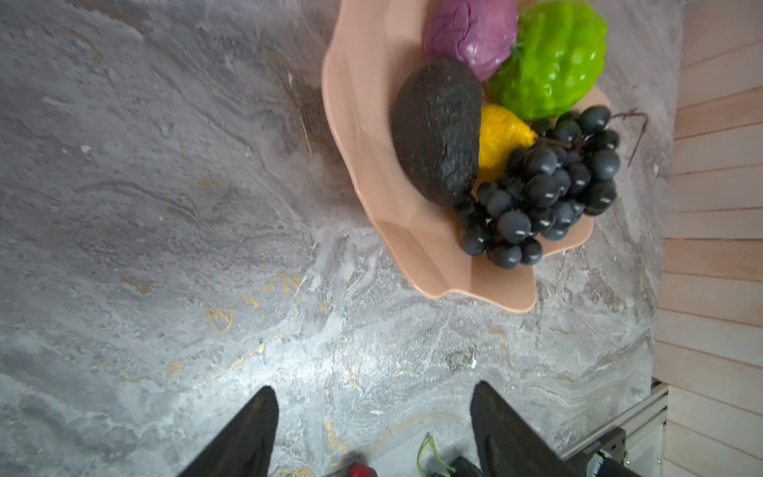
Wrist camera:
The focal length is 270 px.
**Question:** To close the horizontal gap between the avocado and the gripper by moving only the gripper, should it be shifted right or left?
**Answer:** Right

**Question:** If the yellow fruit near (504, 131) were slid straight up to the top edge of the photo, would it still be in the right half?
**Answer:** Yes

